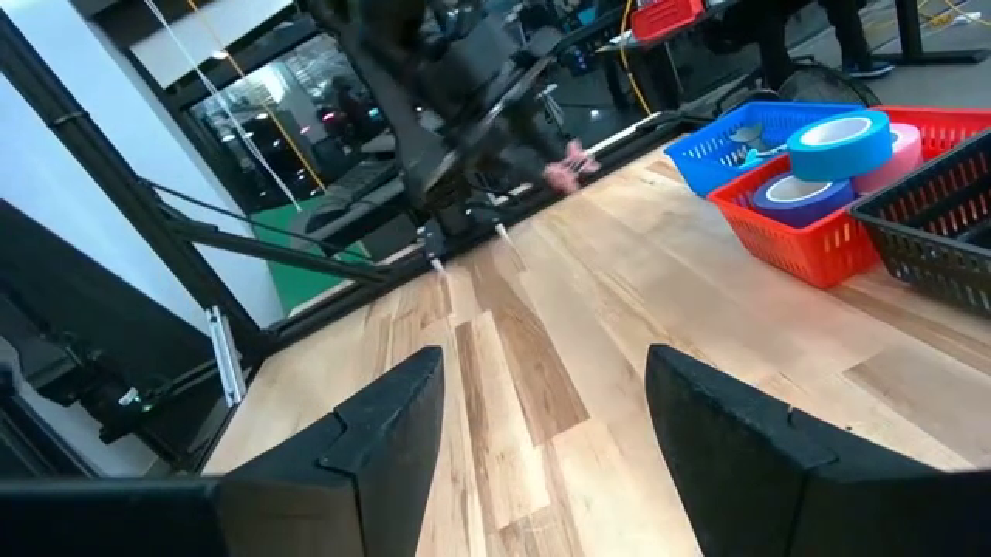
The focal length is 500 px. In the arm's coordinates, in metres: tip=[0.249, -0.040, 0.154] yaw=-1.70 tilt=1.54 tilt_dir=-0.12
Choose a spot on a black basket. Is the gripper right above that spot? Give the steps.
Black basket: at (926, 217)
Spot straight below the gripper: below the image
Offset right in the image ≈ 0.208 m
Offset up in the image ≈ 0.197 m
Image right, in the arm's axes = (cos(yaw), sin(yaw)) = (cos(-1.70), sin(-1.70)) = (-0.129, -0.992)
Image up, in the arm's axes = (-sin(yaw), cos(yaw)) = (0.992, -0.129)
Move = offset right * image right + offset up * image up = 0.208 * (-0.129, -0.992) + 0.197 * (0.992, -0.129) = (0.169, -0.232) m
Target = tip + move = (0.249, -0.040) + (0.169, -0.232) = (0.418, -0.272) m
Distance to move = sqrt(0.169^2 + (-0.232)^2) = 0.287 m
Lined up (within 0.02 m)? 0.287 >= 0.02, so no
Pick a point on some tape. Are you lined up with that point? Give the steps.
Tape: at (841, 146)
Spot straight below the gripper: below the image
Offset right in the image ≈ 0.195 m
Offset up in the image ≈ 0.243 m
Image right, in the arm's axes = (cos(yaw), sin(yaw)) = (cos(-1.70), sin(-1.70)) = (-0.129, -0.992)
Image up, in the arm's axes = (-sin(yaw), cos(yaw)) = (0.992, -0.129)
Move = offset right * image right + offset up * image up = 0.195 * (-0.129, -0.992) + 0.243 * (0.992, -0.129) = (0.216, -0.225) m
Target = tip + move = (0.249, -0.040) + (0.216, -0.225) = (0.465, -0.265) m
Distance to move = sqrt(0.216^2 + (-0.225)^2) = 0.312 m
Lined up (within 0.02 m)? 0.312 >= 0.02, so no
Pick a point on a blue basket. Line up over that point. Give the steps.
Blue basket: at (706, 167)
Spot straight below the gripper: below the image
Offset right in the image ≈ 0.151 m
Offset up in the image ≈ 0.391 m
Image right, in the arm's axes = (cos(yaw), sin(yaw)) = (cos(-1.70), sin(-1.70)) = (-0.129, -0.992)
Image up, in the arm's axes = (-sin(yaw), cos(yaw)) = (0.992, -0.129)
Move = offset right * image right + offset up * image up = 0.151 * (-0.129, -0.992) + 0.391 * (0.992, -0.129) = (0.368, -0.200) m
Target = tip + move = (0.249, -0.040) + (0.368, -0.200) = (0.617, -0.240) m
Distance to move = sqrt(0.368^2 + (-0.200)^2) = 0.419 m
Lined up before the move (within 0.02 m)? 0.419 >= 0.02, so no
